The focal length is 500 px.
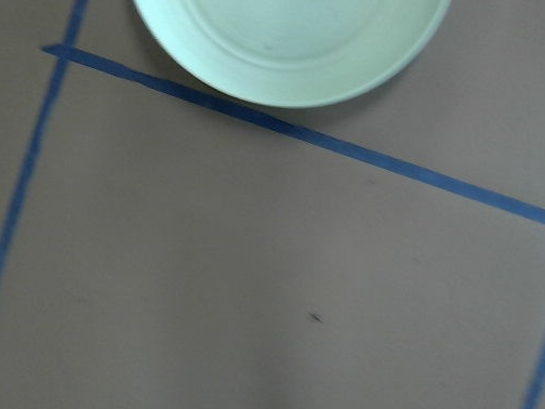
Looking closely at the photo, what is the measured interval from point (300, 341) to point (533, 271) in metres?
0.176

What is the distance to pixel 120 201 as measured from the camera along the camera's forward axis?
372mm

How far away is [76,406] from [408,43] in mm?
359

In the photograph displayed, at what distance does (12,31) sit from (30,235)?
0.153m

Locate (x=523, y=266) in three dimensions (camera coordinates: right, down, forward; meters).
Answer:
(0.181, 0.045, 0.361)

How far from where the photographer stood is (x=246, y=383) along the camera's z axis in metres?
0.377

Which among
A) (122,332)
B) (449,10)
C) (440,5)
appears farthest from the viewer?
(122,332)

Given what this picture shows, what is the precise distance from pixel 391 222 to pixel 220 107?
0.494ft

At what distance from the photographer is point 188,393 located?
38.0 centimetres

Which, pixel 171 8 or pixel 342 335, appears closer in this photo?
pixel 171 8

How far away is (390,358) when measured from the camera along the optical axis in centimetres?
37.1

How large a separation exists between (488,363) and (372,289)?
0.099 meters

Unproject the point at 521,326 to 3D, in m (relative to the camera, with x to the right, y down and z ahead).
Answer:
(0.180, 0.088, 0.365)

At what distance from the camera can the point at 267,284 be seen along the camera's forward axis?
0.371 m

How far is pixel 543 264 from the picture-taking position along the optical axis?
0.361 m

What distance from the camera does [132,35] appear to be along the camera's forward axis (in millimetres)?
363

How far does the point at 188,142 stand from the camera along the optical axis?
36.7 cm

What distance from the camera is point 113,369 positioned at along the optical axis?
38.1 cm

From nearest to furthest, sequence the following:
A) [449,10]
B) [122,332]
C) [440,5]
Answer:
[440,5], [449,10], [122,332]

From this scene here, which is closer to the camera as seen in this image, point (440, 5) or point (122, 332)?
point (440, 5)

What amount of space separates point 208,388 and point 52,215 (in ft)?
0.570

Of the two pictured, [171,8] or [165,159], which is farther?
[165,159]

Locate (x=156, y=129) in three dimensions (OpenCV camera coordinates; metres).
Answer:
(-0.086, -0.056, 0.367)
